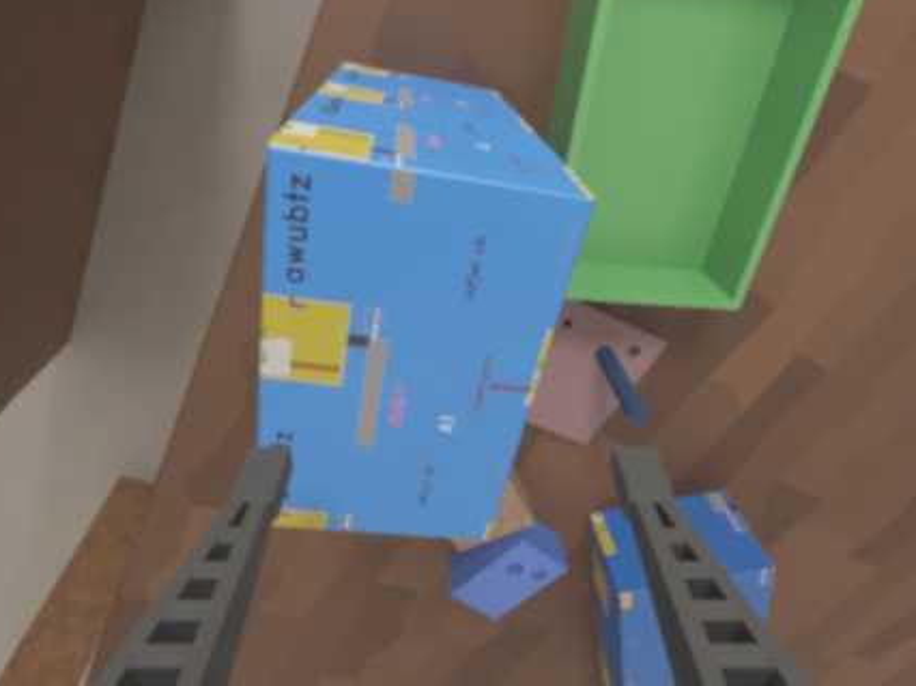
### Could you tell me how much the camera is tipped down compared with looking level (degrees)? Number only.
57

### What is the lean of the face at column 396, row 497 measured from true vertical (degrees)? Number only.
90

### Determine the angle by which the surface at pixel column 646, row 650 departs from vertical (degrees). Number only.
90

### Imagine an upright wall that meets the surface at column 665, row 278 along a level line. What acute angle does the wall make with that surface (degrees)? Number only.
1

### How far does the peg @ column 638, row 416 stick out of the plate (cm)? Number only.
6.1

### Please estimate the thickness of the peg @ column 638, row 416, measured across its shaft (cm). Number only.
1.2

